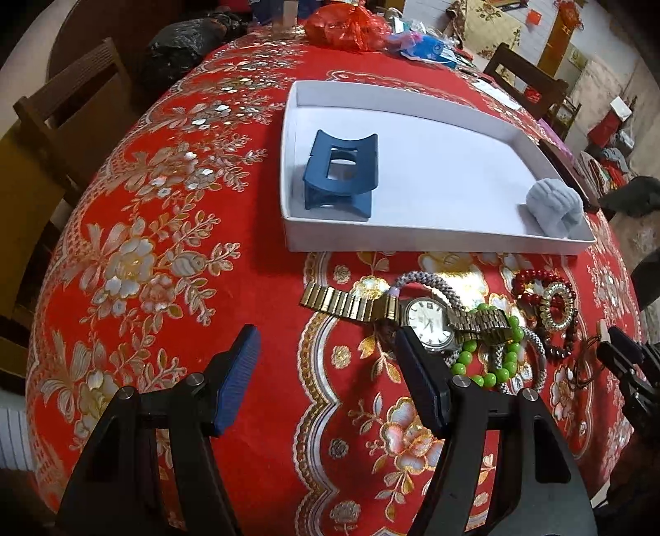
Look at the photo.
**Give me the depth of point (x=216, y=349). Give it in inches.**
About 5.0 inches.

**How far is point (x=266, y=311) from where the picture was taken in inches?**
Roughly 5.5 inches.

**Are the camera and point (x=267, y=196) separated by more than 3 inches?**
Yes.

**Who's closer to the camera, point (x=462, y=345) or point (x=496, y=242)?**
Point (x=462, y=345) is the nearer one.

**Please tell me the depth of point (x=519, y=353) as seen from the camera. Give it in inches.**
Its depth is about 5.4 inches.

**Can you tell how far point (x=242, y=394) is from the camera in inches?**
3.4 inches.

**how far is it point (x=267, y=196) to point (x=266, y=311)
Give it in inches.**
They're about 3.5 inches apart.

